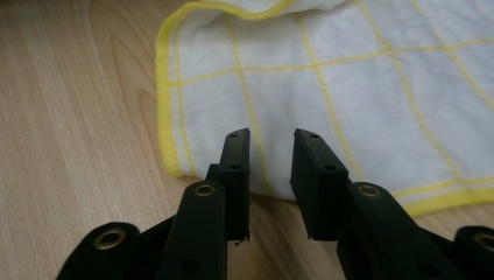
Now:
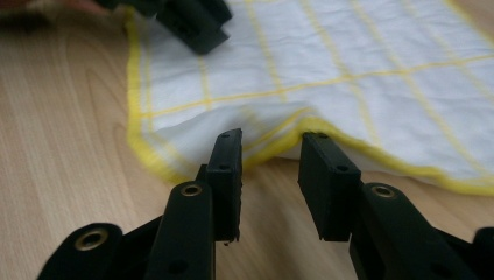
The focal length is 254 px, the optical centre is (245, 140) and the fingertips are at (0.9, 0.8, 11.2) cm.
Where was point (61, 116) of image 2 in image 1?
[85, 81]
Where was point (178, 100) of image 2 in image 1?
[209, 70]
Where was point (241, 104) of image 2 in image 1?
[274, 77]
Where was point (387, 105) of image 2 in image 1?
[432, 82]
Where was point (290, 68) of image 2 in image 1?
[326, 41]
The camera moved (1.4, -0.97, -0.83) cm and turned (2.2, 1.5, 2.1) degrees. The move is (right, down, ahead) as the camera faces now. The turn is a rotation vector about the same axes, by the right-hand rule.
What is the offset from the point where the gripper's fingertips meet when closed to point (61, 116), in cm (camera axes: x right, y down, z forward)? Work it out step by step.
Match in image 1: (85, 81)
Lens distortion: small
With the camera's turn undone = (85, 81) rotated by (-2.2, -1.5, -2.1) degrees = (75, 96)
Parallax in y = 96 - 116 = -20 px
Pixels from centre = 96 - 140 = -44 px
Depth = (focal length * move down - pixels from centre * move ahead) / parallax = (254 * (-0.97) - (-44) * (-0.83)) / (-20) = (-246.38 - 36.52) / (-20) = -282.9 / (-20) = 14.1 cm
Right of the camera ≈ -10.4 cm
Down from the camera ≈ -1.4 cm
From the fingertips = (right, down, depth) - fingertips = (-10.4, -1.4, 14.1) - (0.9, 0.8, 11.2) = (-11.3, -2.2, 2.9) cm
Between the fingers? no
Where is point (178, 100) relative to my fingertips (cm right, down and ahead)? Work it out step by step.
Match in image 1: (209, 70)
Lens distortion: small
With the camera's turn undone = (209, 70) rotated by (-2.2, -1.5, -2.1) degrees = (200, 82)
Parallax in x = 200 - 178 = 22 px
Pixels from centre = 200 - 245 = -45 px
Depth = (focal length * move right - pixels from centre * move ahead) / parallax = (254 * 1.4 - (-45) * (-0.83)) / 22 = (355.6 - 37.35) / 22 = 318.25 / 22 = 14.5 cm
Right of the camera = (x - centre x) * depth / focal length = (178 - 245) * 14.5 / 254 = -3.8 cm
Down from the camera = (y - centre y) * depth / focal length = (100 - 140) * 14.5 / 254 = -2.3 cm
From the fingertips = (right, down, depth) - fingertips = (-3.8, -2.3, 14.5) - (0.9, 0.8, 11.2) = (-4.7, -3.1, 3.3) cm
Between the fingers? no
